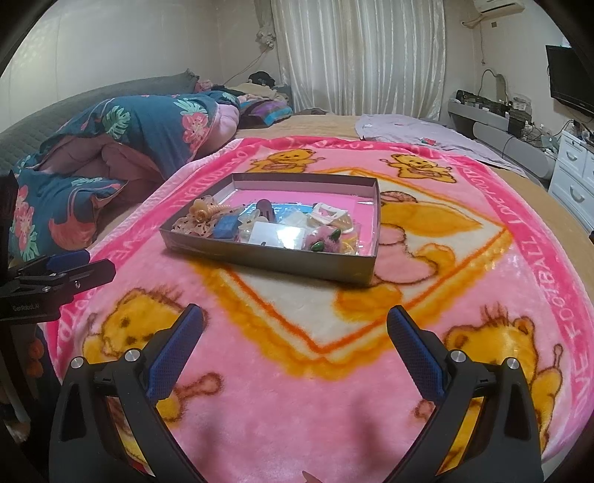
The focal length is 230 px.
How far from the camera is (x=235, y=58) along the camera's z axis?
2.075 meters

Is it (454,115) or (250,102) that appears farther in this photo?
(454,115)

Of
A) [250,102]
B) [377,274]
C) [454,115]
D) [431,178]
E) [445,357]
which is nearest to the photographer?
[445,357]

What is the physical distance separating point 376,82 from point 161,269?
9.232 ft

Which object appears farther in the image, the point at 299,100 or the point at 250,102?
the point at 299,100

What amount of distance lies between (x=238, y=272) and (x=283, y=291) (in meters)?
0.064

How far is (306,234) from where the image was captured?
10.50 inches

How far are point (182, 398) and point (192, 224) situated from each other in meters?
0.251

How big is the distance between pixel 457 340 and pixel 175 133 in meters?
0.728

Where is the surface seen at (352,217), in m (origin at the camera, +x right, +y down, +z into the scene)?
(0.089, -0.042, 0.344)

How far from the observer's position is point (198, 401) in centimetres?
13.9

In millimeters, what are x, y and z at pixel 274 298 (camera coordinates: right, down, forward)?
(-20, 56, 229)

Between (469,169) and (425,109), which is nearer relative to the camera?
(469,169)

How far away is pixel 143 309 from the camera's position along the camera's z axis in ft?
0.707

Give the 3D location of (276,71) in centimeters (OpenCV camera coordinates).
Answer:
(-21.8, -209.7, 218.4)

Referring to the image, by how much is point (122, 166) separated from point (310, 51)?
2563 millimetres

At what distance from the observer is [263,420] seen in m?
0.130

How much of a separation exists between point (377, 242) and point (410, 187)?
0.274m

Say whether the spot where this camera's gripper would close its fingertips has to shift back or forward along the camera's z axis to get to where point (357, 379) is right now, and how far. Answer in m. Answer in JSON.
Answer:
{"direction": "forward", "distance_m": 0.021}

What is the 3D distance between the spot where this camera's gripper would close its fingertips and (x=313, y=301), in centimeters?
9.8

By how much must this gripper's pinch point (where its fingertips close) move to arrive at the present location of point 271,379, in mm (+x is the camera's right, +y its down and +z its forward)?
(-20, 70, 26)

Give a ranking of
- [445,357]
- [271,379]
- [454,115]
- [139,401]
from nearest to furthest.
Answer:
1. [139,401]
2. [445,357]
3. [271,379]
4. [454,115]

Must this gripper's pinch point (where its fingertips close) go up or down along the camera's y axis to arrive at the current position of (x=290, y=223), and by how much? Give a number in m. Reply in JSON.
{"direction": "up", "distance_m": 0.065}

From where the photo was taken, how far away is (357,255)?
0.704 feet

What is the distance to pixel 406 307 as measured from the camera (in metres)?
0.204

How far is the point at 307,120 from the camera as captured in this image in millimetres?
1312

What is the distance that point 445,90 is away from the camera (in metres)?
1.860
